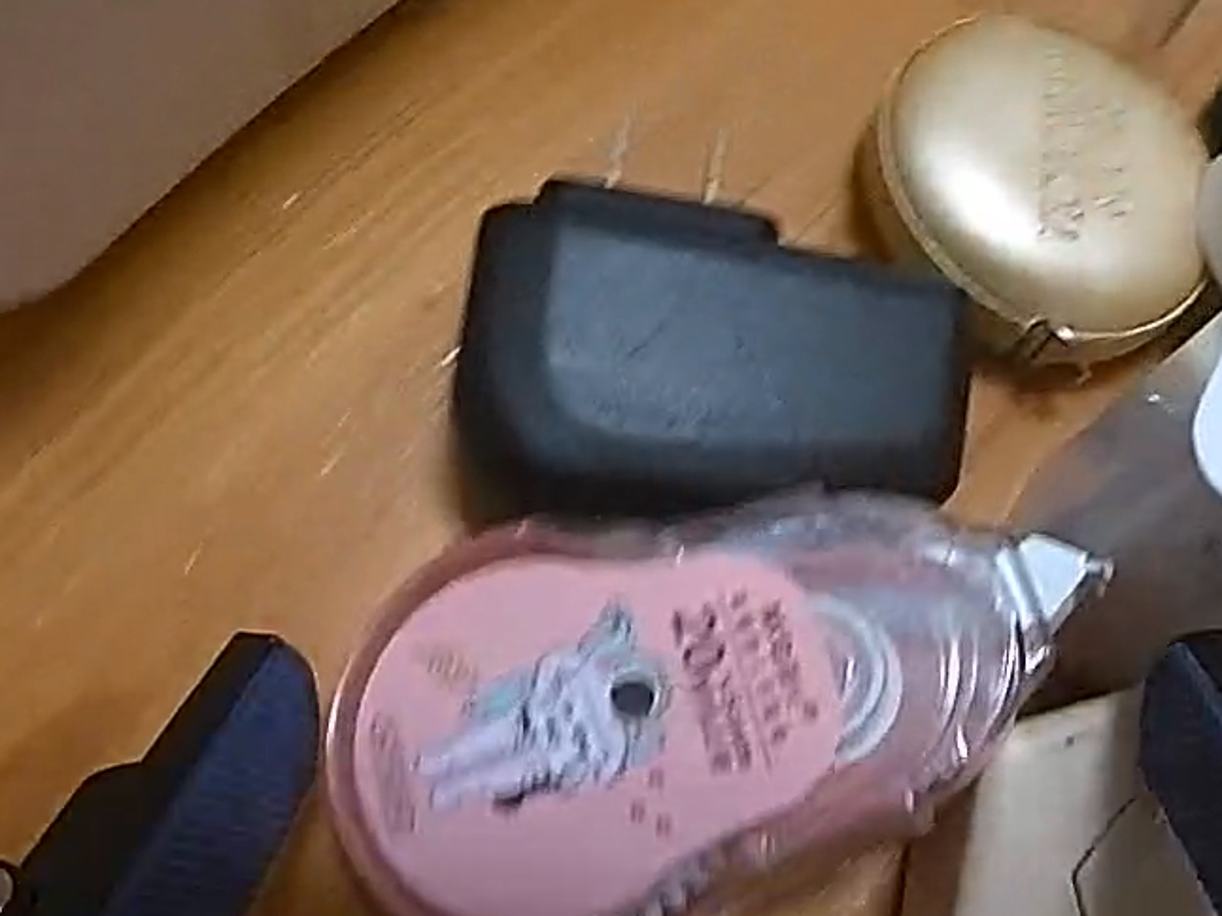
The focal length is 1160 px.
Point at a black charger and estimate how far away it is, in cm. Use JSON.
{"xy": [644, 361], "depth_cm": 12.2}
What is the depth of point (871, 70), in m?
0.175
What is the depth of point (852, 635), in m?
0.106
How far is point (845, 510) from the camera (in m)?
0.116
